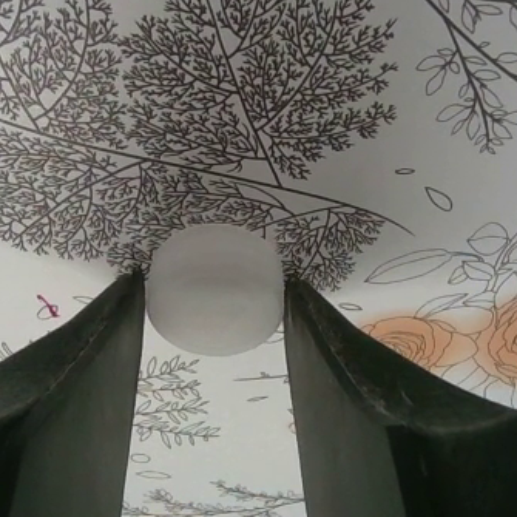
Input: gap between jaw tips and the white cap, in m? Digits only.
Output: 0.011
